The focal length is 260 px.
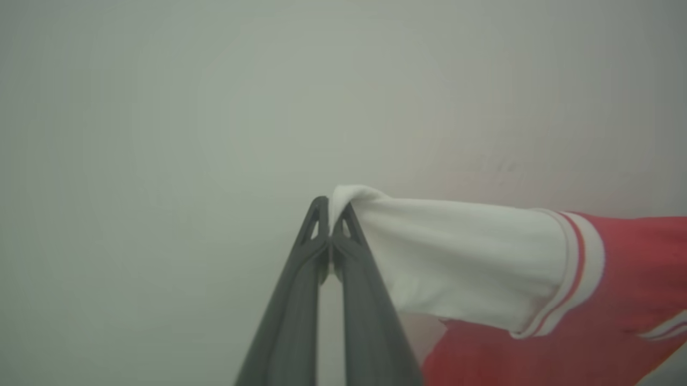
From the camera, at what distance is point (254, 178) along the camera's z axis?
246 millimetres

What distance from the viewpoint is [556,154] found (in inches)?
9.76

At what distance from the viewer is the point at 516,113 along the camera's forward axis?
0.237 m

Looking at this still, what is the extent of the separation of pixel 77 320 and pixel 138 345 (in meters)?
0.074

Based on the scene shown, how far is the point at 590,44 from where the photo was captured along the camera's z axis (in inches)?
9.63

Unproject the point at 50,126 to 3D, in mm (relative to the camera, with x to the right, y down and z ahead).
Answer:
(-270, -55, 230)

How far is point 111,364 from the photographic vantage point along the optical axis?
0.987 feet

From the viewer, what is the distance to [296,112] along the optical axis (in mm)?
233

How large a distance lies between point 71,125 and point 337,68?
0.821 feet

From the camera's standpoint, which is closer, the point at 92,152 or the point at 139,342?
the point at 92,152

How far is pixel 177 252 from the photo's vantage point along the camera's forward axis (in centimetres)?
26.4

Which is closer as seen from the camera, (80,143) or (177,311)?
(80,143)

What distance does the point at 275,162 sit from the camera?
0.243m

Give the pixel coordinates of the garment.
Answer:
(639, 300)

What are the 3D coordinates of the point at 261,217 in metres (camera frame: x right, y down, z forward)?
(-0.079, 0.032, 0.257)

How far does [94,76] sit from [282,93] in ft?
0.564

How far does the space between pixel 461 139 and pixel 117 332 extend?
1.396ft
